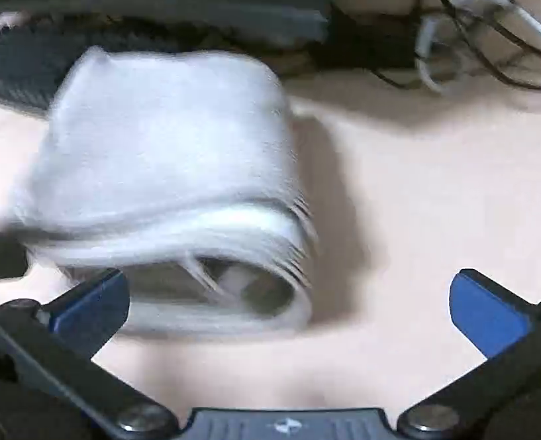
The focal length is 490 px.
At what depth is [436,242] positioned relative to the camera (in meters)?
0.26

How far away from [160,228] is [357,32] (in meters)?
0.32

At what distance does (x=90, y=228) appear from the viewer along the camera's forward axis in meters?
0.22

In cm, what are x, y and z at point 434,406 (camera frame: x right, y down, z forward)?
(2.1, 2.5, 5.9)

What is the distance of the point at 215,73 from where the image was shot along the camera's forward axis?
304 mm

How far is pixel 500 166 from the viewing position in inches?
11.98

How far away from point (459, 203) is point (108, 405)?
26.3 cm

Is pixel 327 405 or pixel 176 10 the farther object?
pixel 176 10

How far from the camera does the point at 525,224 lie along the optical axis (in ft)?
0.85

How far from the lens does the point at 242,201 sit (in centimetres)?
21.8

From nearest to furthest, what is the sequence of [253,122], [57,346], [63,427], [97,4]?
[63,427] < [57,346] < [253,122] < [97,4]

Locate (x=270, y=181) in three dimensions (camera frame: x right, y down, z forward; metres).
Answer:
(0.000, -0.017, 0.223)

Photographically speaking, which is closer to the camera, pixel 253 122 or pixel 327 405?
pixel 327 405

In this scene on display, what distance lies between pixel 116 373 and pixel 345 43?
36.0 centimetres

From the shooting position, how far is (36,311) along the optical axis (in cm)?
9.7

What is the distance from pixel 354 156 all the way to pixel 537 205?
0.426ft

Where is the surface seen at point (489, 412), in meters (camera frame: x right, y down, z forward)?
(0.028, 0.026, 0.058)

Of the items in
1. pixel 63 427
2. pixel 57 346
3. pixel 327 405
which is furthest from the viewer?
pixel 327 405

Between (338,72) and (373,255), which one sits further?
(338,72)

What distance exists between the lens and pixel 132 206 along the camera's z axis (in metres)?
0.23

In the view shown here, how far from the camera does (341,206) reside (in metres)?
0.30

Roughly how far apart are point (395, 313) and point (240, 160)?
104 millimetres

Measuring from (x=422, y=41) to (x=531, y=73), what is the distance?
0.12m
